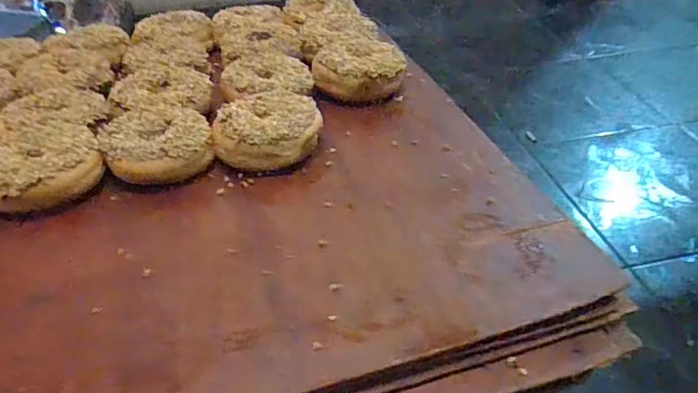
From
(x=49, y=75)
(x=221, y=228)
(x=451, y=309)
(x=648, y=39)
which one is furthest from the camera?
(x=648, y=39)

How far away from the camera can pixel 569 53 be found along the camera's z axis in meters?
1.863

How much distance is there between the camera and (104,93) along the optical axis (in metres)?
0.561

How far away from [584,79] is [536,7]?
0.585m

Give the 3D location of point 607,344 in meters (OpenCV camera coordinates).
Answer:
(0.171, 0.098, 0.358)

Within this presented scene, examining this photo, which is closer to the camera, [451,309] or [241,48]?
[451,309]

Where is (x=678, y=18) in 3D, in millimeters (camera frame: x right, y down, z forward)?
(1136, -615, 1868)

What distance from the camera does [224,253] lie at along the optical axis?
400 mm

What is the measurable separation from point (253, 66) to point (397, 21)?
171.0 centimetres

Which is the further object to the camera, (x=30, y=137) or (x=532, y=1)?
(x=532, y=1)

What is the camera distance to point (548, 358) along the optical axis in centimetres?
35.0

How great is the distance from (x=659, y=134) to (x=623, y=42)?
630 millimetres

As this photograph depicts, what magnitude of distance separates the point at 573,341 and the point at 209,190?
0.996 ft

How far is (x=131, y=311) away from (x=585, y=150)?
123.6cm

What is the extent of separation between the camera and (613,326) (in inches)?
14.71

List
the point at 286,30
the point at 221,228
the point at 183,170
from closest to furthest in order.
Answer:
the point at 221,228, the point at 183,170, the point at 286,30

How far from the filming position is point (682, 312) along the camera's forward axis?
36.50 inches

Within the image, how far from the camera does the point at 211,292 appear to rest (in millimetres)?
377

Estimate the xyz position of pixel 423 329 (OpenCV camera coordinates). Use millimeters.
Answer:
(49, 87, 355)

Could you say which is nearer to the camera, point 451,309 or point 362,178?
point 451,309

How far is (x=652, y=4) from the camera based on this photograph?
1933 mm

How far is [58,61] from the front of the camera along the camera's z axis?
618mm

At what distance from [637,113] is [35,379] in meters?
1.584
